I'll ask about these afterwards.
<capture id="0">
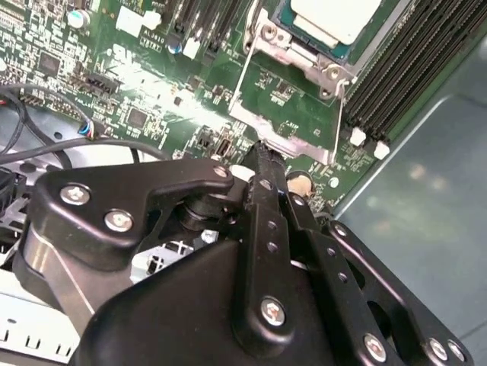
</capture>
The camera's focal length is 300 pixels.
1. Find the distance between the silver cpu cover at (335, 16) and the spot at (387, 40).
3.8cm
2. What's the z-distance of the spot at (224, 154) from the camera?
21.3cm
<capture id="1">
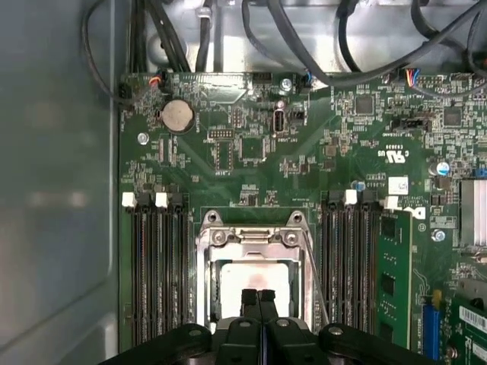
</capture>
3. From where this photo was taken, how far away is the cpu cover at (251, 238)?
19.3cm
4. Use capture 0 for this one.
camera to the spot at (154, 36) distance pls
17.4cm
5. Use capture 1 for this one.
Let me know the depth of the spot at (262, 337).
11.3cm
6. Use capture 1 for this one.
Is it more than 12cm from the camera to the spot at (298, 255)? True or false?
true
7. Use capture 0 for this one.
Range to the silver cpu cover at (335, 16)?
16.3cm
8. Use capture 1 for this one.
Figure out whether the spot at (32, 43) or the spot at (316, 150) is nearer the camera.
the spot at (32, 43)
